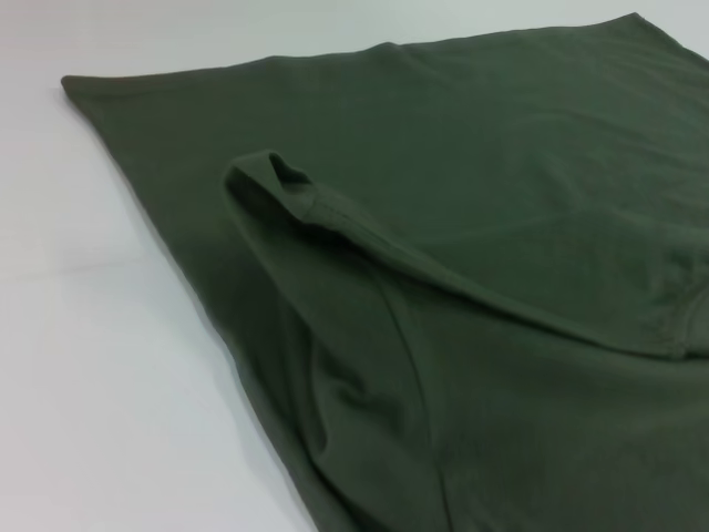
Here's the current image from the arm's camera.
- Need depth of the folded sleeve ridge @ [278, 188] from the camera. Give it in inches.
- Approximately 13.0 in.
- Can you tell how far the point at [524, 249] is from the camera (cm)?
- Roughly 34.0 cm.
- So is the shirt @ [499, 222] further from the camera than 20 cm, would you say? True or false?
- true
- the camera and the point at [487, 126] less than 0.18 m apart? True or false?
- false
